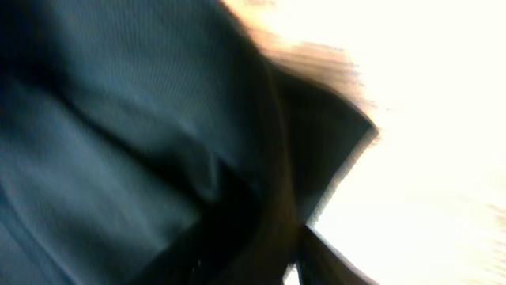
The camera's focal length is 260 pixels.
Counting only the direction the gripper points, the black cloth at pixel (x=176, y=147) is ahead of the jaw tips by 2.8 inches.
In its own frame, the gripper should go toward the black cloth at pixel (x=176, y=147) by 1.8 inches to the left and 0.0 inches up.
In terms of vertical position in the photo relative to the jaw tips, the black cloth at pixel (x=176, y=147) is further up.
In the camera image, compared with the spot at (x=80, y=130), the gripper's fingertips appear lower.
